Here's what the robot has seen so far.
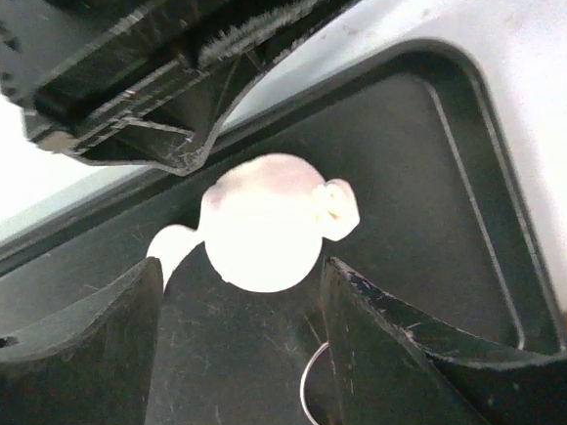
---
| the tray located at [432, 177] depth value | 26cm |
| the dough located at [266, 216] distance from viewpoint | 24cm |
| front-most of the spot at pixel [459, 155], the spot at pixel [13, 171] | The spot at pixel [13, 171] |
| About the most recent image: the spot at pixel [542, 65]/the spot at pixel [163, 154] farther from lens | The spot at pixel [542, 65] |
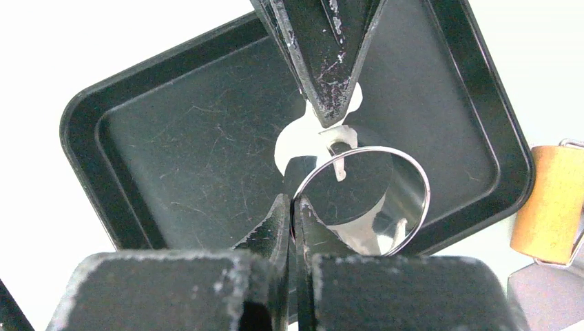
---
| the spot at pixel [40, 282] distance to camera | 26cm |
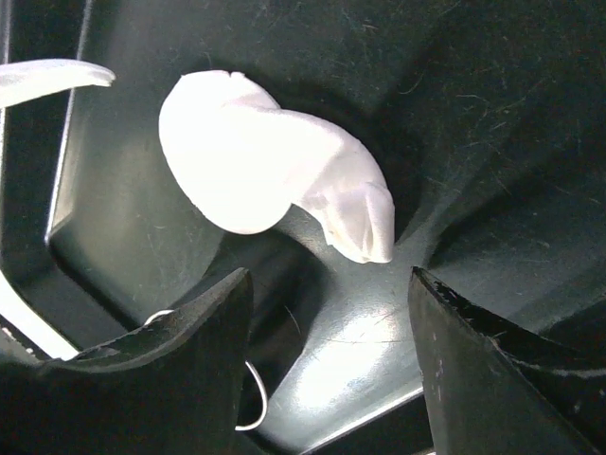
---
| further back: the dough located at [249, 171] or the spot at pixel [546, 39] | The dough located at [249, 171] |
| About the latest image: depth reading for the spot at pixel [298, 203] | 15cm |
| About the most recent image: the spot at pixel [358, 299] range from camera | 17cm |
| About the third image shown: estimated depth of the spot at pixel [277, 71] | 14cm |
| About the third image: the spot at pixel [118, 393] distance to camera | 6cm |
